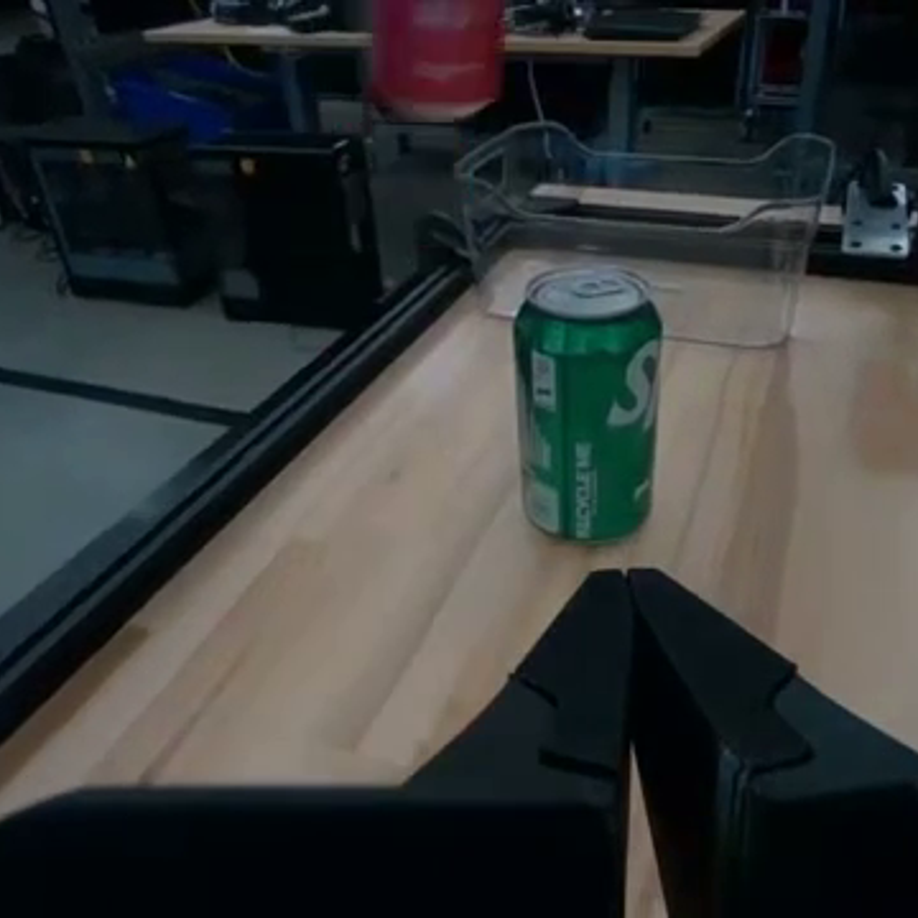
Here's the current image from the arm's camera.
Seen from the camera, in which direction would pushing the red soda can near x=419, y=72 sideways never bring it nearer to the green can near x=590, y=320: right or left?
left
Suppose the picture is drawn on a screen starting at its top row. Which shows up first, the green can near x=590, y=320 or the red soda can near x=419, y=72?
the red soda can
Suppose I rotate this shot 90° counterclockwise to make it portrait. Will the red soda can near x=419, y=72 sit higher or lower in the frame than the green can near x=590, y=320?
lower
If rows were numbered upward starting from the bottom edge, which of the red soda can near x=419, y=72 or the green can near x=590, y=320 would be in a lower-numbered row?
the green can
